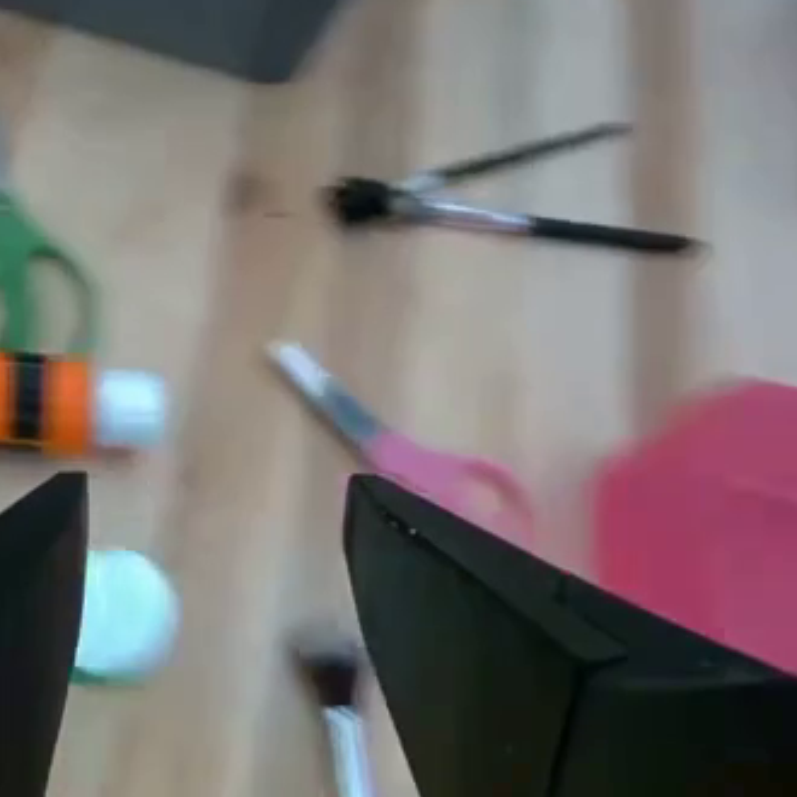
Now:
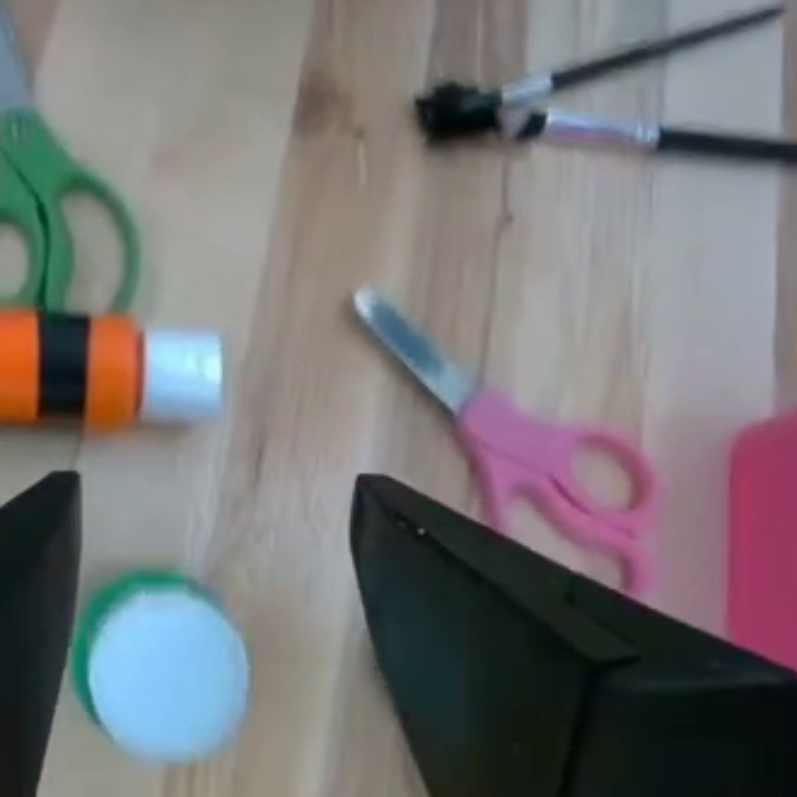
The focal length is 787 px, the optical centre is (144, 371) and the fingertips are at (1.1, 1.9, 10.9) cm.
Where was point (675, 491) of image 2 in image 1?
[545, 516]
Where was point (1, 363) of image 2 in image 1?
out of view
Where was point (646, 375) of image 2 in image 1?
[517, 418]
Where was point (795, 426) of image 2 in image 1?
[649, 455]
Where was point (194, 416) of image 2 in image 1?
[139, 441]
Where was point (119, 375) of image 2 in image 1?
[76, 407]
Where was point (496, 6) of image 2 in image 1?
[395, 117]
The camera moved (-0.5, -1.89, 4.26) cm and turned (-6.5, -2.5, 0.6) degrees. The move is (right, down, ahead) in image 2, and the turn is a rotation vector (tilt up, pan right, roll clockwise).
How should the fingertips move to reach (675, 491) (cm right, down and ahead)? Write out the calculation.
Same point in image 1: (545, 516)
Lens distortion: small
Corrected for the turn = (545, 516) rotated by (6.5, 2.5, -0.6) degrees = (584, 423)
Shift in x = 584 - 675 = -91 px
Pixels from centre = 584 - 144 = 440 px
Depth = (focal length × move right - pixels from centre × move ahead) / shift = (787 × (-0.5) - 440 × 4.26) / (-91) = (-393.5 - 1874.4) / (-91) = -2267.9 / (-91) = 24.9 cm
Right of the camera ≈ 17.0 cm
Down from the camera ≈ 3.8 cm
Offset = (right, down, depth) - fingertips = (17.0, 3.8, 24.9) - (1.1, 1.9, 10.9) = (15.9, 1.9, 14.0) cm
Between the fingers? no
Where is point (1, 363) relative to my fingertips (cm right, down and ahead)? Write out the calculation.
Same point in image 1: out of view, so can't triangulate
Depth ≈ 21.0 cm
Right of the camera = (x - centre x) × depth / focal length = (1 - 144) × 21.0 / 787 = -3.8 cm
Down from the camera = (y - centre y) × depth / focal length = (363 - 371) × 21.0 / 787 = -0.2 cm
Offset = (right, down, depth) - fingertips = (-3.8, -0.2, 21.0) - (1.1, 1.9, 10.9) = (-4.9, -2.1, 10.1) cm
Between the fingers? no
